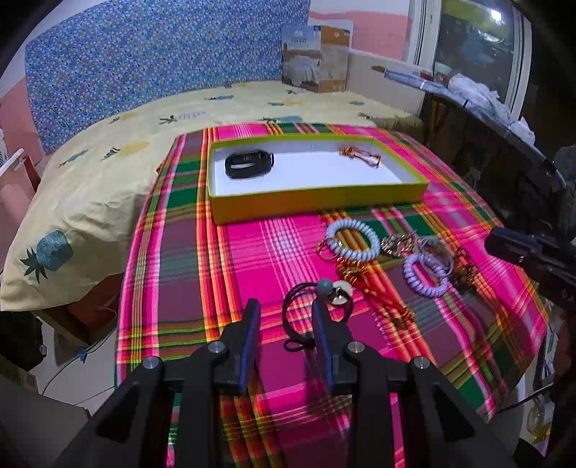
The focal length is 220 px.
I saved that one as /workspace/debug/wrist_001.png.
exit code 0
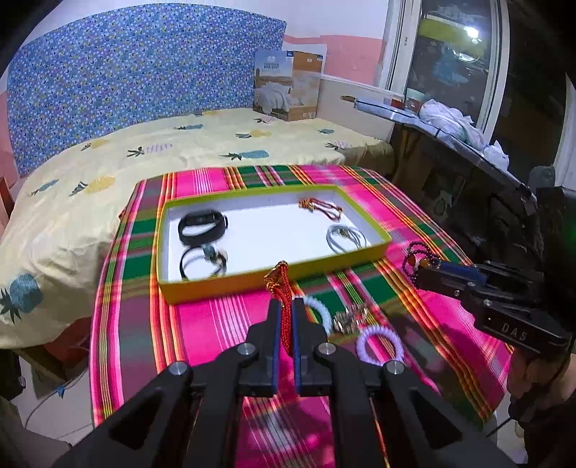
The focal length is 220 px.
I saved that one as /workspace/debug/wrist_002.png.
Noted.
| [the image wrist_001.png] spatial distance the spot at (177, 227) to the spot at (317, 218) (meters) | 0.146 |
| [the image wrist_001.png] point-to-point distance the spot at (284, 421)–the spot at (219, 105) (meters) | 1.116 |
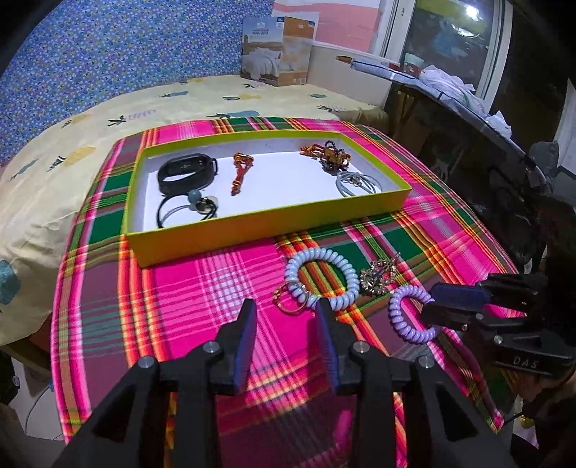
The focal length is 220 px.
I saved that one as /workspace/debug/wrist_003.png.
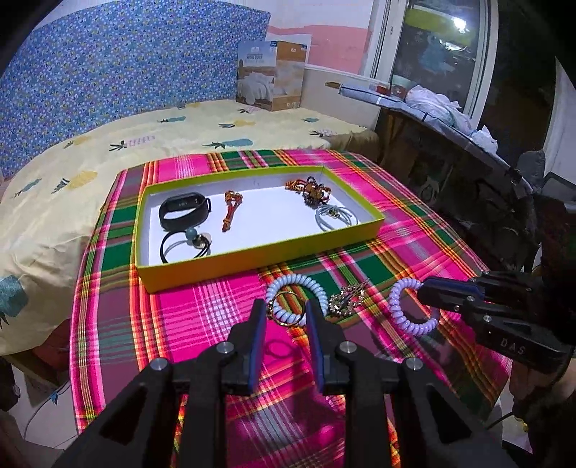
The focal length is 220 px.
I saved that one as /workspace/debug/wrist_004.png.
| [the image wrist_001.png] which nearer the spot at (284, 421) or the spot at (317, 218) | spot at (284, 421) |
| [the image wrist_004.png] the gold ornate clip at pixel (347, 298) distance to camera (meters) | 0.196 |
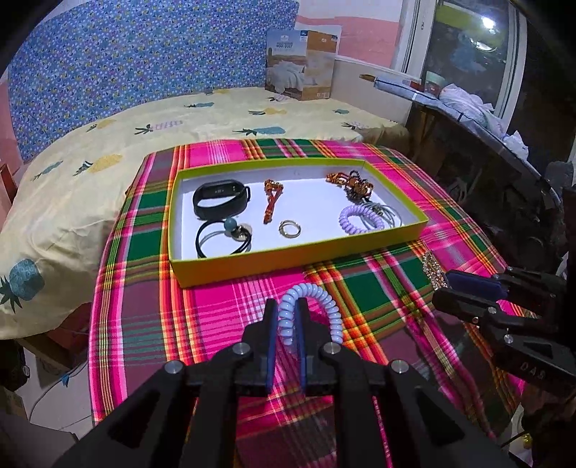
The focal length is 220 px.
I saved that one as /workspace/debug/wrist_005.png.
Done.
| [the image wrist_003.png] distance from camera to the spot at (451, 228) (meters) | 0.250 |
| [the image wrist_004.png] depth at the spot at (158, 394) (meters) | 0.050 |
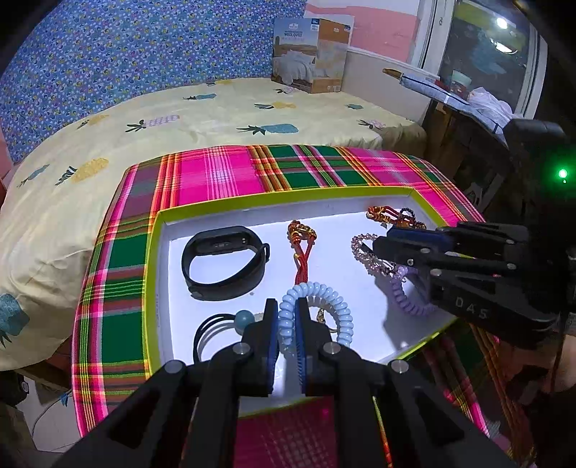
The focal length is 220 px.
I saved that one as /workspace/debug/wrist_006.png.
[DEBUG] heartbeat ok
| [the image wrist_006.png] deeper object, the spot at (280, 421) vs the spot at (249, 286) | spot at (249, 286) |
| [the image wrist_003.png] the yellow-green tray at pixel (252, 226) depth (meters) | 0.158 |
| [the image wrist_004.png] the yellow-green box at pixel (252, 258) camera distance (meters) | 0.200 |
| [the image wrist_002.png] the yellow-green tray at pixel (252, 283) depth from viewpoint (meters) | 0.215 |
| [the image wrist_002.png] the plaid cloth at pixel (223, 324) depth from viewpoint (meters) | 0.192 |
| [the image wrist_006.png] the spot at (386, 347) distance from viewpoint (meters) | 0.138 |
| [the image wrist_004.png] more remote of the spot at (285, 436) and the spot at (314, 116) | spot at (314, 116) |
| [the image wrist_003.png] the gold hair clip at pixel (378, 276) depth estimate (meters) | 0.160 |
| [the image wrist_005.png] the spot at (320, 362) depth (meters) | 0.074 |
